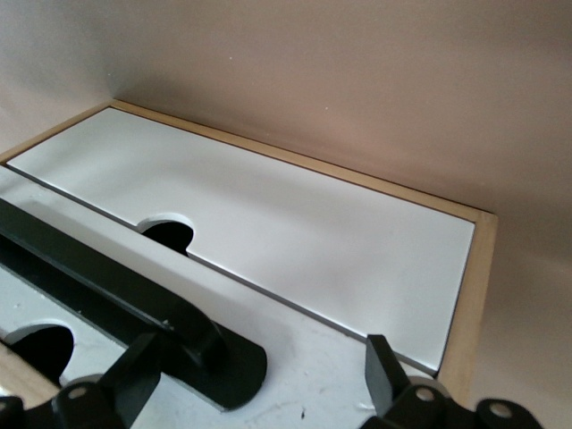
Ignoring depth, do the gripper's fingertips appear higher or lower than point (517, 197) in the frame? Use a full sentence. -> The gripper's fingertips are lower in the frame.
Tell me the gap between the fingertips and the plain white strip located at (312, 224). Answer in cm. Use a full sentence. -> The plain white strip located at (312, 224) lies roughly 7.2 cm from the fingertips.
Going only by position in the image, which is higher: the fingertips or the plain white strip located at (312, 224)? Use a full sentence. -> The plain white strip located at (312, 224) is higher in the image.
